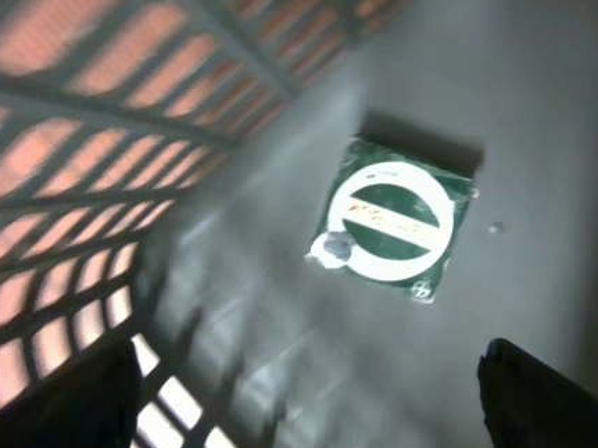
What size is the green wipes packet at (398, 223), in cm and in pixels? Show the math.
Physical span ≈ 6.0 cm
Endpoints: (329, 198), (451, 242)
Apparent span = √((451 - 329)² + (242 - 198)²) = 130 px
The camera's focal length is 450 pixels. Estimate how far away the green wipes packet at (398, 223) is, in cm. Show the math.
Distance from the camera = focal length · physical span / apparent span = 450 · 6.0 / 130 = 20.8 cm
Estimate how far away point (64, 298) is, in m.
0.190
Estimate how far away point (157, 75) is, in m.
0.115
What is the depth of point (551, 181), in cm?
22.3
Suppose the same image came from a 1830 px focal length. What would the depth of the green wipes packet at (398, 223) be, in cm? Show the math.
Distance from the camera = focal length · physical span / apparent span = 1830 · 6.0 / 130 = 84.5 cm
